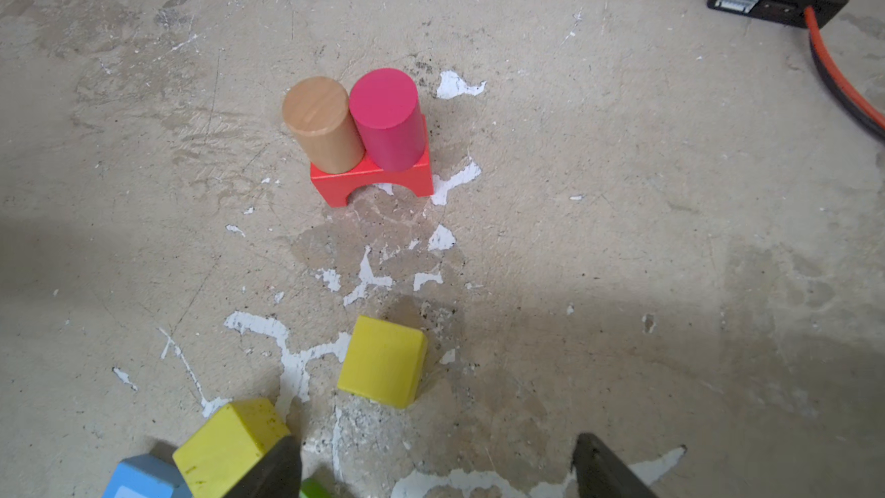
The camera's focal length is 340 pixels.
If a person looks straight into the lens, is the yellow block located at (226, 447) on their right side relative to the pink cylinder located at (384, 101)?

yes

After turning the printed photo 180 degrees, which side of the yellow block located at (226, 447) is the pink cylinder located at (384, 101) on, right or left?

left

